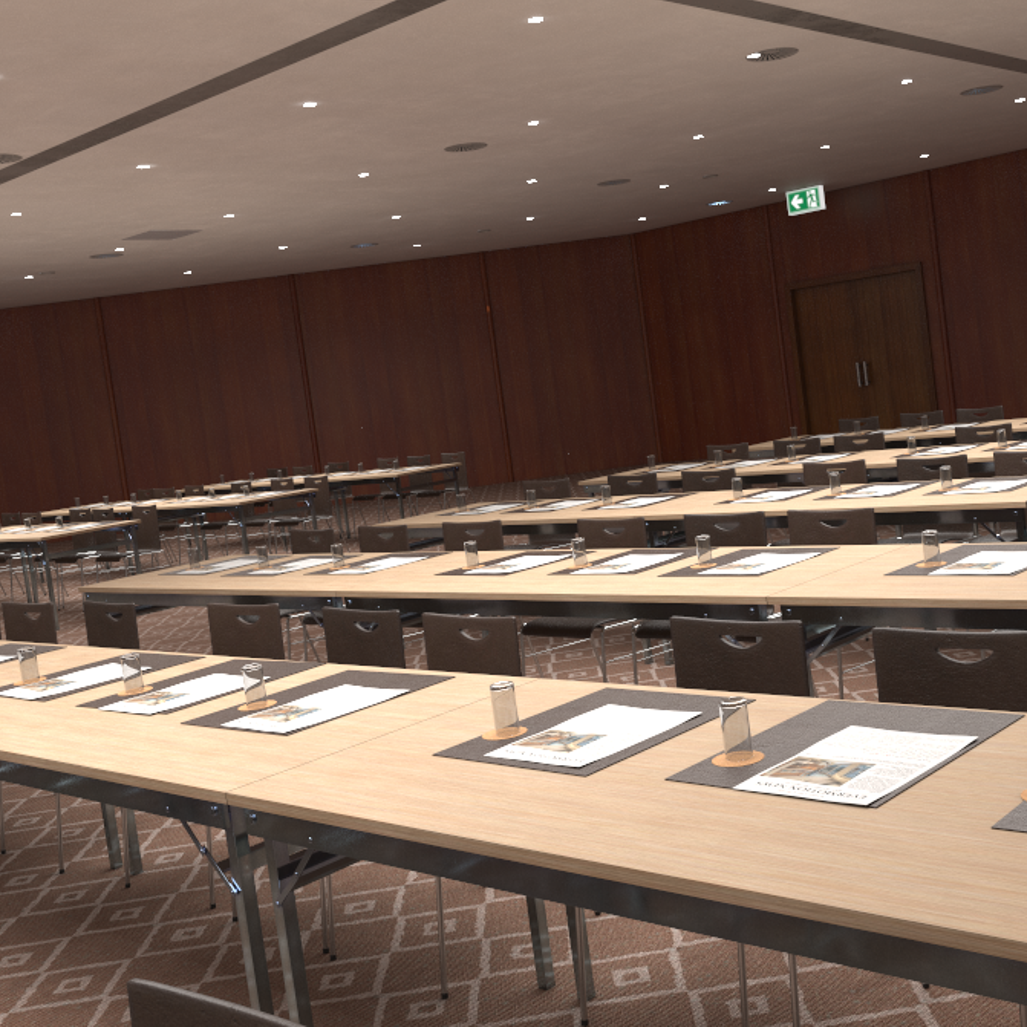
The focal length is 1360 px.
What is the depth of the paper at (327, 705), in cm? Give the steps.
Opposite edges: (223, 726), (407, 689)
Real size ≈ 49.2 cm
Apparent size = √((407 - 223)² + (726 - 689)²) = 188 px
Distance from the camera = focal length × real size / apparent size = 1360 × 49.2 / 188 = 355.9 cm
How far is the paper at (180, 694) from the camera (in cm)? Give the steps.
Opposite edges: (115, 711), (240, 675)
Real size ≈ 38.1 cm
Apparent size = √((240 - 115)² + (711 - 675)²) = 130 px
Distance from the camera = focal length × real size / apparent size = 1360 × 38.1 / 130 = 398.6 cm
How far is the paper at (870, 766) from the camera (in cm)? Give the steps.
Opposite edges: (736, 787), (976, 738)
Real size ≈ 45.2 cm
Apparent size = √((976 - 736)² + (787 - 738)²) = 245 px
Distance from the camera = focal length × real size / apparent size = 1360 × 45.2 / 245 = 250.9 cm
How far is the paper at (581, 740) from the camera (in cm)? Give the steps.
Opposite edges: (486, 753), (701, 712)
Real size ≈ 47.3 cm
Apparent size = √((701 - 486)² + (753 - 712)²) = 219 px
Distance from the camera = focal length × real size / apparent size = 1360 × 47.3 / 219 = 293.7 cm
